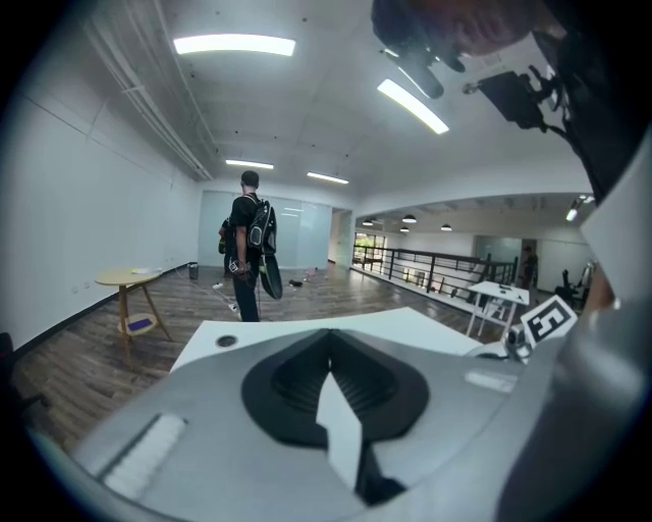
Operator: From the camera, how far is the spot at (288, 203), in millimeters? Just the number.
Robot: 4421
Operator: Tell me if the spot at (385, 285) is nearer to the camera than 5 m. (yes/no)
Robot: Yes.
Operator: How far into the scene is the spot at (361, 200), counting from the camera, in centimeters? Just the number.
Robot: 510.8
